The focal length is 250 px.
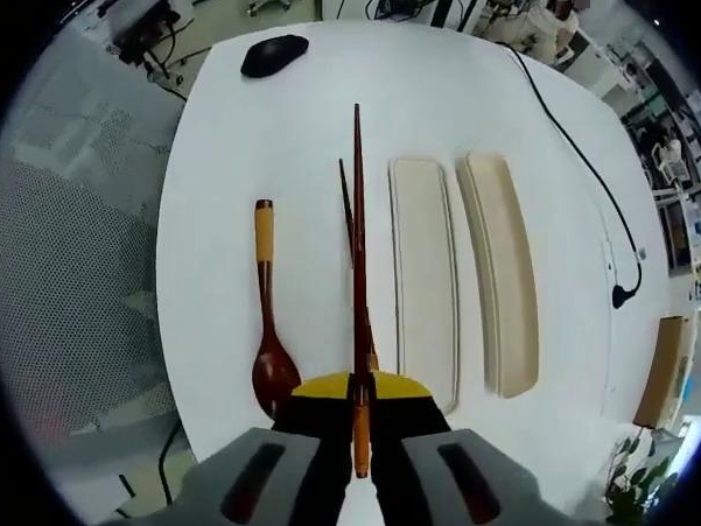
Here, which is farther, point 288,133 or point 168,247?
point 288,133

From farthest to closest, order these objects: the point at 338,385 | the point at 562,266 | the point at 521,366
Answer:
the point at 562,266 → the point at 521,366 → the point at 338,385

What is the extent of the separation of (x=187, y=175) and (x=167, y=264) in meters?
0.098

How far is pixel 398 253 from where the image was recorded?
0.209m

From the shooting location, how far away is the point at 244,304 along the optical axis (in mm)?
196

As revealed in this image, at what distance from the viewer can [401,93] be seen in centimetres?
24.6

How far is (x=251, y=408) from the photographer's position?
18.0cm

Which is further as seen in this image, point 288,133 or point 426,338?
point 288,133

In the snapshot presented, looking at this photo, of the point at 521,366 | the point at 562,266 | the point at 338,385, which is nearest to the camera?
the point at 338,385

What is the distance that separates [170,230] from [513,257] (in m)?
0.351

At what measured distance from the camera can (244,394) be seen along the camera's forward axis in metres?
0.182

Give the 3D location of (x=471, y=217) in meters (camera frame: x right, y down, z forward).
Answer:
(0.119, -0.045, 0.218)

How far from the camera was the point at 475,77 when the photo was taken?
26.8cm

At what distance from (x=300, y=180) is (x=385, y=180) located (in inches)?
3.14

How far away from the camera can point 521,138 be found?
0.251m

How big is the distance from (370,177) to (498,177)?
14.5 centimetres

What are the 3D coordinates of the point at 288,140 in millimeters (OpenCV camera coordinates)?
(-64, -126, 225)

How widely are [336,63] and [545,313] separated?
409 millimetres

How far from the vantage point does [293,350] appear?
7.54 inches

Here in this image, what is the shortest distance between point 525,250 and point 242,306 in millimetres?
281

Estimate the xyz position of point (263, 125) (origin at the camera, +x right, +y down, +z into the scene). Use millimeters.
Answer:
(-96, -151, 227)

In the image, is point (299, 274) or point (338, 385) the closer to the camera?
point (338, 385)

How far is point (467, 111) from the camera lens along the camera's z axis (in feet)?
0.816
